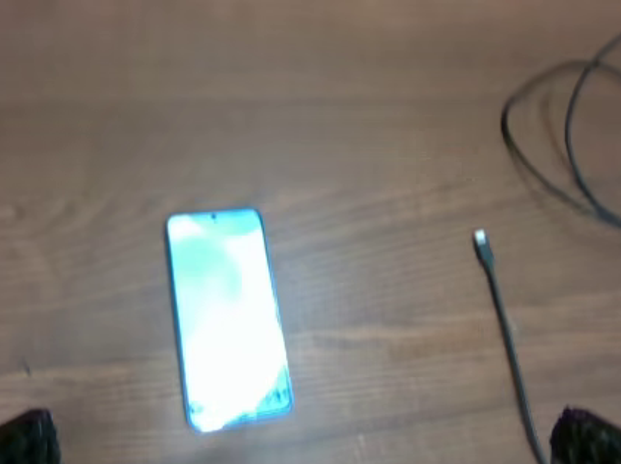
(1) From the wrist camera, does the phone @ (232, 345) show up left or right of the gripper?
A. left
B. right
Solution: A
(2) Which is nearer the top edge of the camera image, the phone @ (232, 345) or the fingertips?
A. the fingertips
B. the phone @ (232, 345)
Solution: B
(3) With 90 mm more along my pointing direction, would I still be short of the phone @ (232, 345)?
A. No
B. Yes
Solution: B
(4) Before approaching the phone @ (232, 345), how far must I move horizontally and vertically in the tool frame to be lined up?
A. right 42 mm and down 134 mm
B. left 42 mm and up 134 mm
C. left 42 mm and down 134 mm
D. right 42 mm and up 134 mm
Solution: C
